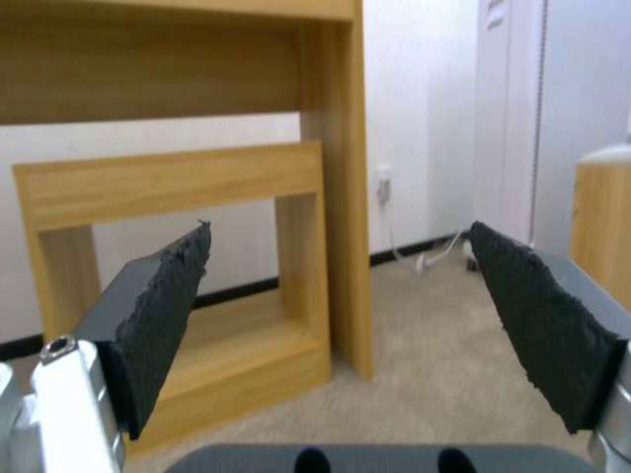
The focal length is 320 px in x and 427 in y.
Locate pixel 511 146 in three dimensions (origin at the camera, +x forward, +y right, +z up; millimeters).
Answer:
(1218, 756, 261)

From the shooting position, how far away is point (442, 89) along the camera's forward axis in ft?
5.40

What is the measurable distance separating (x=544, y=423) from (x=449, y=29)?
4.752 feet

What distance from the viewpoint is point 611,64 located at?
114.9cm

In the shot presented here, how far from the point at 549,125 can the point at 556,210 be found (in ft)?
0.82

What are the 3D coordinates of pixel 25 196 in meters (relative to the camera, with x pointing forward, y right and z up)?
(0.551, -0.507, 0.054)

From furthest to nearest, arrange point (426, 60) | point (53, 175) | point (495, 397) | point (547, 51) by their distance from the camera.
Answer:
point (426, 60), point (547, 51), point (495, 397), point (53, 175)

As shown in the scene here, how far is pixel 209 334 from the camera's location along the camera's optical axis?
0.88 metres

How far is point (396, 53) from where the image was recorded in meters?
1.51

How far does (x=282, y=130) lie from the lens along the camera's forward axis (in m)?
1.33

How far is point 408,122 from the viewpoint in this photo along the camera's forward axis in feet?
5.23

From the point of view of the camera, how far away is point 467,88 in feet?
5.59

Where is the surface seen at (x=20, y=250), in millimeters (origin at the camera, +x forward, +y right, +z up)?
(1056, -989, -34)

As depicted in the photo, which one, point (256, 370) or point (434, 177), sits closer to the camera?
point (256, 370)

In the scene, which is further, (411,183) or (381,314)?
(411,183)

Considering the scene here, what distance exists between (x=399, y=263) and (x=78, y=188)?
1.31 metres

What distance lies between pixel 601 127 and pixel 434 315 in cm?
84.7

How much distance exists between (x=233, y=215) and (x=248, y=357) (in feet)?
2.09

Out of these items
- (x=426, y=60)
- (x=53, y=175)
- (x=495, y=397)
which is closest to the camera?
(x=53, y=175)

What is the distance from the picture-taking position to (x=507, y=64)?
47.55 inches

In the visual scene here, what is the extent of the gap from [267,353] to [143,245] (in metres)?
0.70

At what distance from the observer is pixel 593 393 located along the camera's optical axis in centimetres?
7.2

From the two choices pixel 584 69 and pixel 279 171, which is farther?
pixel 584 69
